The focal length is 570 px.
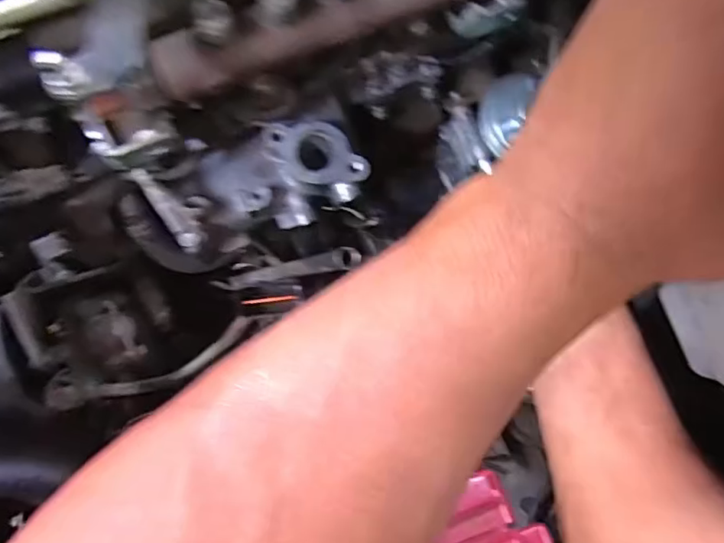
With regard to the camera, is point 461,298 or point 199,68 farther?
point 199,68

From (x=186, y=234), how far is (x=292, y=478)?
27.0 centimetres

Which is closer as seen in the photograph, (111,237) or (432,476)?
(432,476)

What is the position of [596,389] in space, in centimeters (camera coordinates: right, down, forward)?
(12.9, 6.5, 30.2)

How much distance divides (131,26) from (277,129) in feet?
0.48

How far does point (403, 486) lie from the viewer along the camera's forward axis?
0.14m

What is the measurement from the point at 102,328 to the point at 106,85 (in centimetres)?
29.5

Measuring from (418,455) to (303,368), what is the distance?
0.04 meters

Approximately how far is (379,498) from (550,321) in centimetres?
6.3

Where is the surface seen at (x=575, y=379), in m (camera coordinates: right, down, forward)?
(0.120, 0.061, 0.311)

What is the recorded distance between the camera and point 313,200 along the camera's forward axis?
0.42m

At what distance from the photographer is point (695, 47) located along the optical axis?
0.13 metres

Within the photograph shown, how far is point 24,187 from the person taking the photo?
33.7 cm

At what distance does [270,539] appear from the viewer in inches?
5.23

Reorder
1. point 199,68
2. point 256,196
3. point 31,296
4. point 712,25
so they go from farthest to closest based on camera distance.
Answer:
1. point 31,296
2. point 256,196
3. point 199,68
4. point 712,25

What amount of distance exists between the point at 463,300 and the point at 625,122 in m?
0.06

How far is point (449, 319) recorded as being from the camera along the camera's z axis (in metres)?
0.14

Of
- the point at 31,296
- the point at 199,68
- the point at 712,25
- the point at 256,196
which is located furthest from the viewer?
the point at 31,296

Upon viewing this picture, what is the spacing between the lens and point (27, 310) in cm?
46.7

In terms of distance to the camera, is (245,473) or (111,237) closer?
(245,473)

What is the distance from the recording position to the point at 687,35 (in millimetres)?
131

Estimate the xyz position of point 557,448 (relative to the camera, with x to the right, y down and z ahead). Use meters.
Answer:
(0.108, 0.098, 0.305)

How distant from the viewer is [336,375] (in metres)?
0.15
